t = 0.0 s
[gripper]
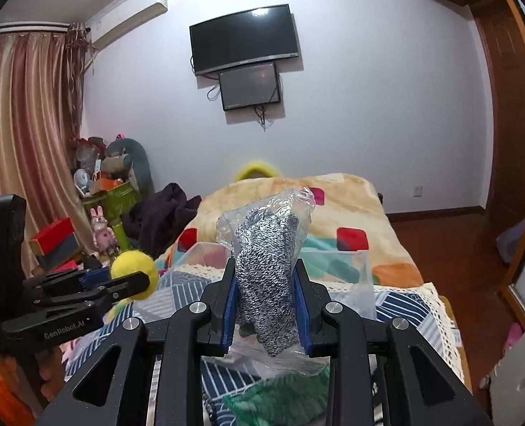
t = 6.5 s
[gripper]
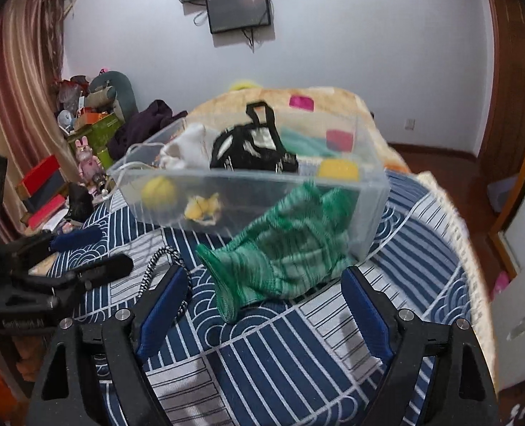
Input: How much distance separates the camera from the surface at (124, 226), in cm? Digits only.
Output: 23
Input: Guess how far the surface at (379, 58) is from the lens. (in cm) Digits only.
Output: 108
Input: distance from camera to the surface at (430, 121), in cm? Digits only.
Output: 129
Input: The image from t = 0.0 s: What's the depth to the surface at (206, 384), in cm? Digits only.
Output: 18
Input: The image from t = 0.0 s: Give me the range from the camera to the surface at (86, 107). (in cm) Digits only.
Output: 151
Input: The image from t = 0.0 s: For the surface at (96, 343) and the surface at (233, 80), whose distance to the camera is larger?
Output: surface at (233, 80)
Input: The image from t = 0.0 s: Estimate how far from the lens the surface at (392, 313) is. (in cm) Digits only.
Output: 23
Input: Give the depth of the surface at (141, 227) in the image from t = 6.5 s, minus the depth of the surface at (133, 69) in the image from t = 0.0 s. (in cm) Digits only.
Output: -111
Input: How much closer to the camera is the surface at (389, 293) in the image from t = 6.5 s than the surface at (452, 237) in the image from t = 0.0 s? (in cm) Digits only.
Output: 106
